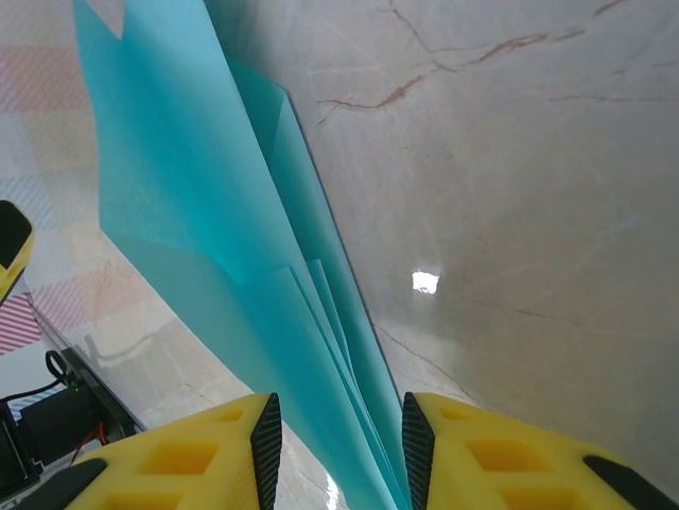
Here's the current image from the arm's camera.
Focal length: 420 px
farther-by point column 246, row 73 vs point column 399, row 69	33 millimeters
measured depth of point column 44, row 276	478 millimeters
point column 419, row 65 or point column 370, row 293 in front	point column 419, row 65
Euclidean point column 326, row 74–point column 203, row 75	50 millimeters
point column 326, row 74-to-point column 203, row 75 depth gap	29 millimeters
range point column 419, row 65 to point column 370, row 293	55 millimeters
